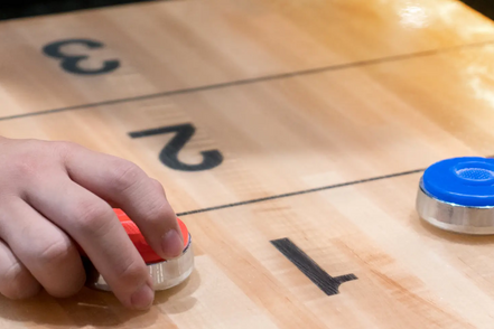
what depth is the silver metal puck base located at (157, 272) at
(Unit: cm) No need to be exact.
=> approx. 66 cm
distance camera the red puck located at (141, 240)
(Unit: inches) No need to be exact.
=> approx. 26 in
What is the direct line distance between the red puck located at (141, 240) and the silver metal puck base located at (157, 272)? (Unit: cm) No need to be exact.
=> approx. 2 cm
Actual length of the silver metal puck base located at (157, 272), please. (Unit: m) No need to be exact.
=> approx. 0.06 m
